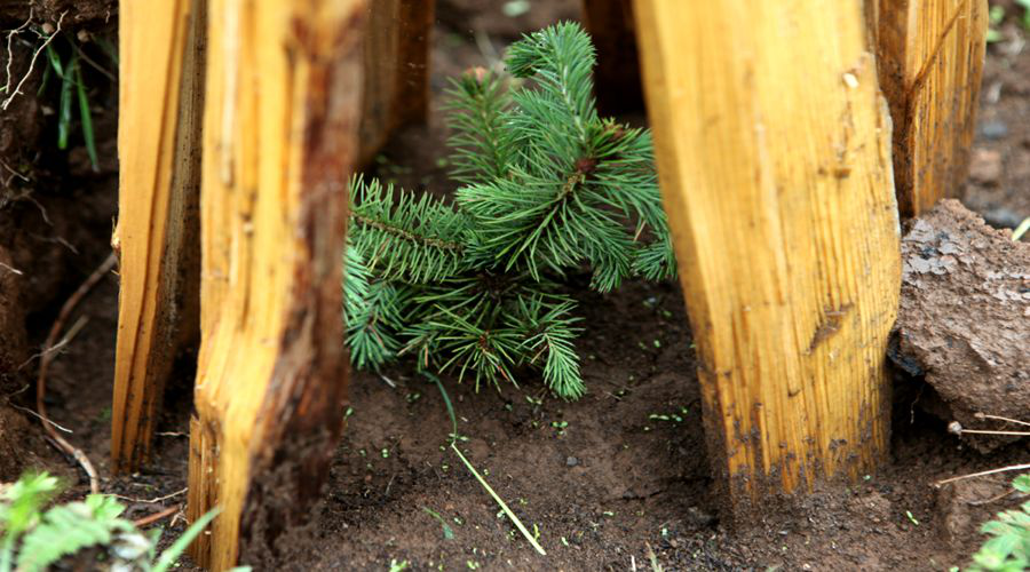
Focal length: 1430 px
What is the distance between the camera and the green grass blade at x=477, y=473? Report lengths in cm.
62.4 cm
